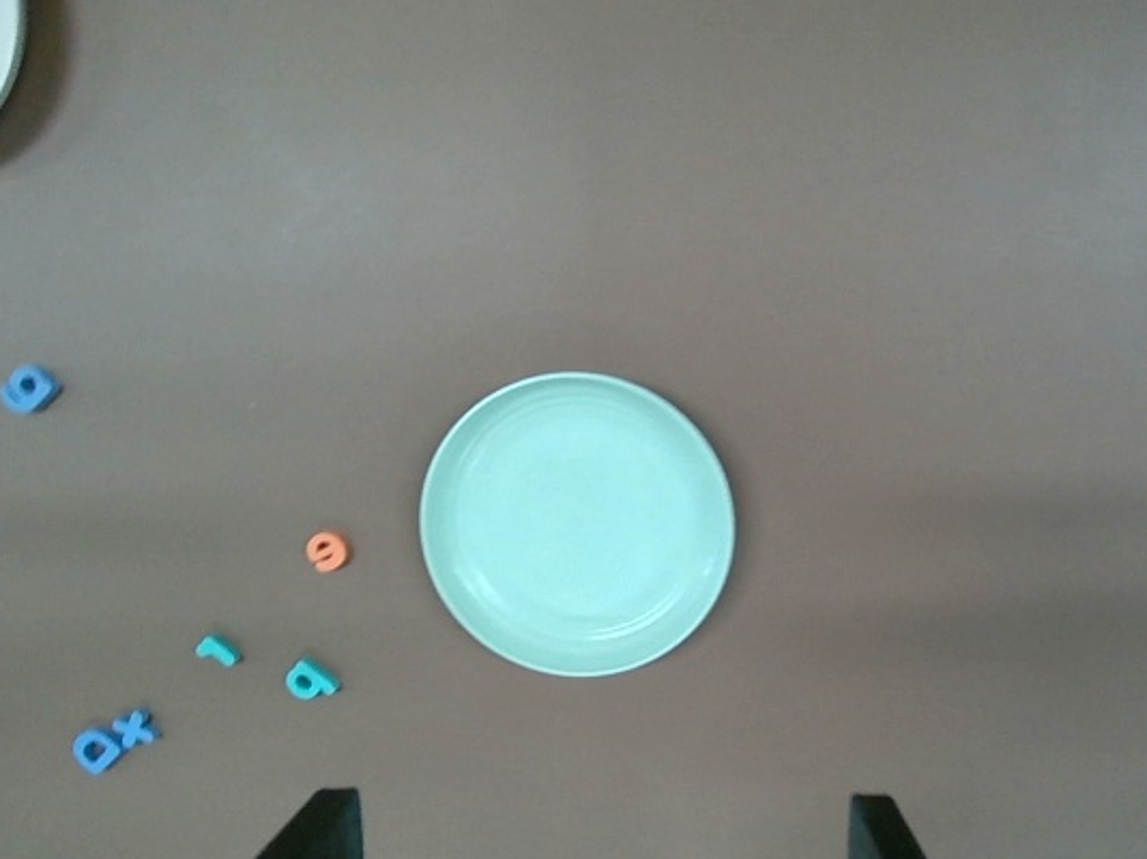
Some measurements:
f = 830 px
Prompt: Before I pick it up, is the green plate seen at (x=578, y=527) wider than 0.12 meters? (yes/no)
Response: Yes

